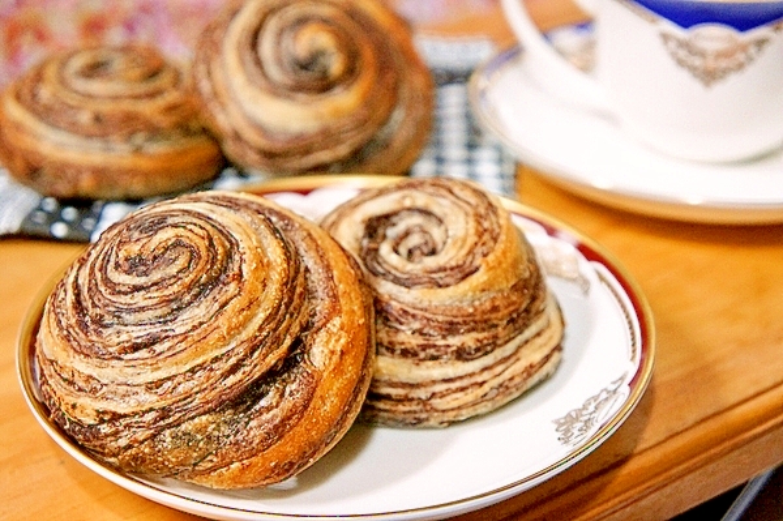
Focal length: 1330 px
[request] Tell me the distance from the viewpoint to the chocolate swirl pastry seen at (208, 344). In millimetres, please. Reply in plain English.
[reply] The chocolate swirl pastry seen at (208, 344) sits about 348 millimetres away.
[request] Check whether the width of the chocolate swirl pastry seen at (208, 344) is under 220 millimetres. True or false?
[reply] True.
